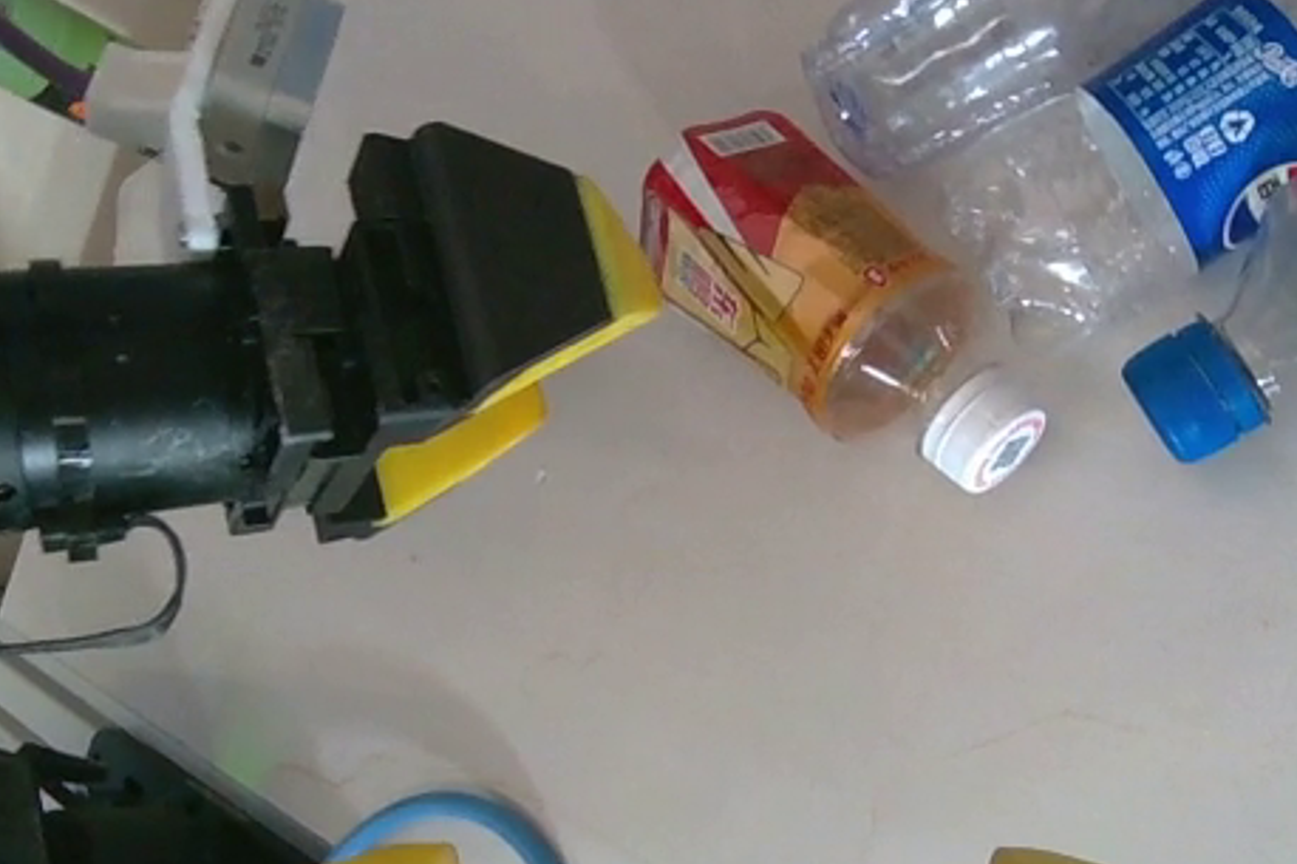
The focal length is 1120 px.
- Is the blue label down or up from the white cap at (986, 429), going by the image?
- up
- Is the white cap at (986, 429) less than 1.8 cm wide?
- no
- Relative to the blue label, tell me if the white cap at (986, 429) is right or left in the image.
- left
- Is the blue cap at (1199, 386) wider than what fits between fingers that open to 5 cm?
- no
- From the camera's view, to reach the white cap at (986, 429), which way must the blue cap at (1199, 386) travel horizontally?
- left
- Which direction on screen, down or up, brings the blue label to the blue cap at (1199, 386)?
- down
